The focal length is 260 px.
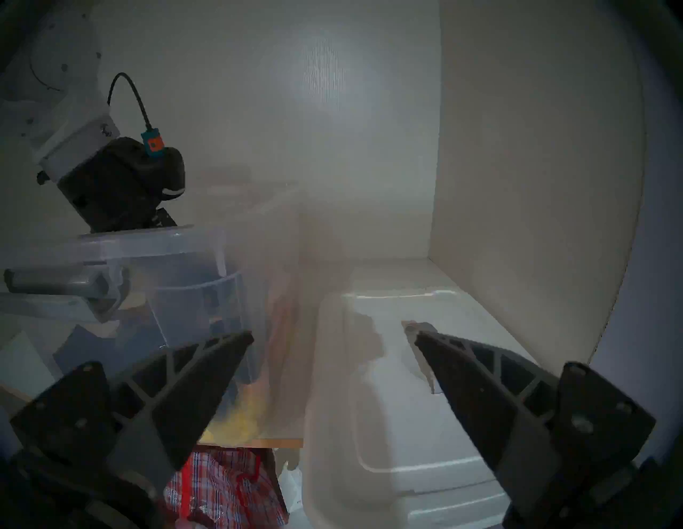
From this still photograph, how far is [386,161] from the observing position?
0.644 m

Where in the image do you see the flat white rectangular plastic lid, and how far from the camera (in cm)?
(399, 425), 24.5 cm

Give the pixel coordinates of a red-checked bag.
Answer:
(222, 488)

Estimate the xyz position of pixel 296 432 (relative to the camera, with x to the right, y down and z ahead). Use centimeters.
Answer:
(-4.2, 17.8, 25.3)

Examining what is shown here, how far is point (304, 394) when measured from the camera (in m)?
0.299

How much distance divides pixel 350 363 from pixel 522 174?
36.6 centimetres

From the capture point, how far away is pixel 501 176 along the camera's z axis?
399 millimetres

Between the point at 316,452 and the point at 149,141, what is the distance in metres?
0.303

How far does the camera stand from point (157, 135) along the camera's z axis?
7.27 inches

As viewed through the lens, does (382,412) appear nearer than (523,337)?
Yes

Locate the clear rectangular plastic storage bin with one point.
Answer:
[185,288]

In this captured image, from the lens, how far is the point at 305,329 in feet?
1.387

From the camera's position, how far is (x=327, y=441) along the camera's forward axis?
0.760 ft

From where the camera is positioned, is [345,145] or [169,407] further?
[345,145]

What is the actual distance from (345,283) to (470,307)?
0.264m

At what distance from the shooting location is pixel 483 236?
0.465 metres

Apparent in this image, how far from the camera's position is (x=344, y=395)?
285 millimetres

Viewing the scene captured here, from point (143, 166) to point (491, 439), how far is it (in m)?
0.267

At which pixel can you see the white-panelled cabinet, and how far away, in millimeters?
[535, 166], 321 millimeters

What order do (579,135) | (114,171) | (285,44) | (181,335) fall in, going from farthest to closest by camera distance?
1. (285,44)
2. (579,135)
3. (114,171)
4. (181,335)

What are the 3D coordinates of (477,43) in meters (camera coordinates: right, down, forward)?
(0.260, -0.402, 0.400)
